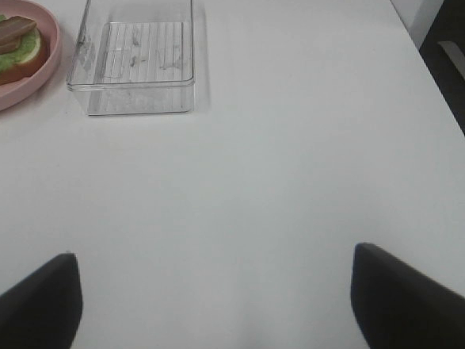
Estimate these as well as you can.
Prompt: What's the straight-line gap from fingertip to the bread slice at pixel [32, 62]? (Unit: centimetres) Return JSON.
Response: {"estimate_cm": 44.0}

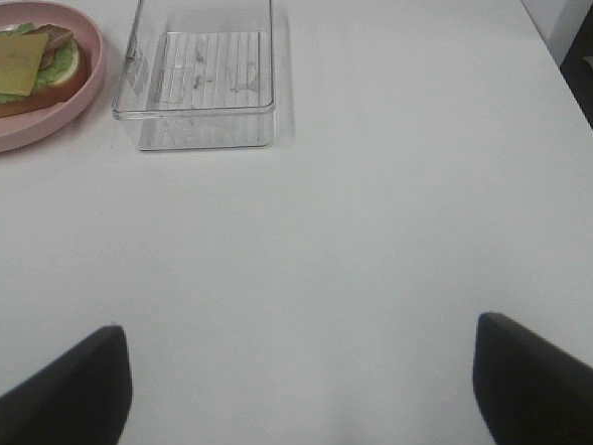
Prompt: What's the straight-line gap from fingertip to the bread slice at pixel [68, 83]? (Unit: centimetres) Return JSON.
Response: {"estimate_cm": 44.0}

